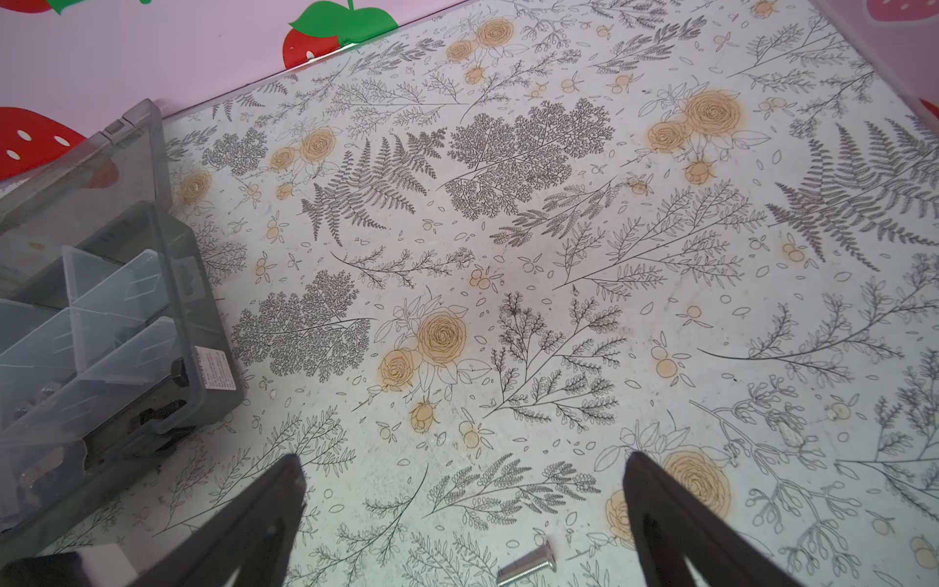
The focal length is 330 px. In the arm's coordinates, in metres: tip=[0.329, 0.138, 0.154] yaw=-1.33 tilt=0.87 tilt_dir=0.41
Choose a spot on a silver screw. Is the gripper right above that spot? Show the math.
Silver screw: pixel (526, 561)
Spot straight below the gripper: (506, 450)
Offset right in the picture ≈ 0.009 m
Offset up in the picture ≈ -0.058 m
Picture right, in the arm's axes = (cos(yaw), sin(yaw)) = (cos(-1.33), sin(-1.33)) = (0.238, -0.971)
Picture up, in the arm's axes = (-sin(yaw), cos(yaw)) = (0.971, 0.238)
Move = offset right × picture right + offset up × picture up = 0.009 × (0.238, -0.971) + (-0.058) × (0.971, 0.238) = (-0.054, -0.023) m
Target = tip + move = (0.329, 0.138) + (-0.054, -0.023) = (0.275, 0.115) m
Length of the move = √((-0.054)² + (-0.023)²) = 0.059 m
Lined up (within 0.02 m)? 0.059 ≥ 0.02, so no
